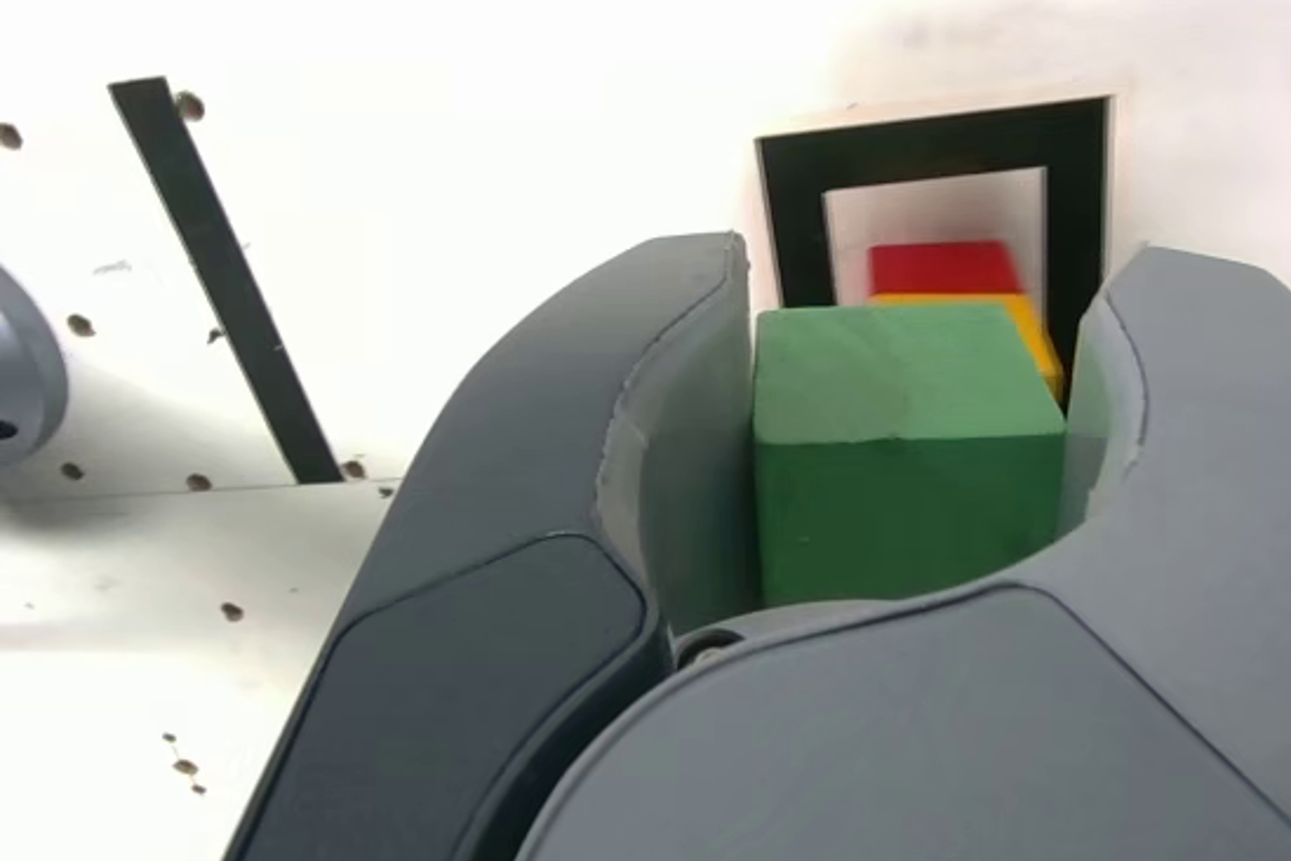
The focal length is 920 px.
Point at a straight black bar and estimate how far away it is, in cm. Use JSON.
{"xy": [144, 102], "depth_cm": 27.4}
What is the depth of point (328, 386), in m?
0.317
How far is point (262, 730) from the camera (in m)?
0.411
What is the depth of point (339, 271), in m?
0.295
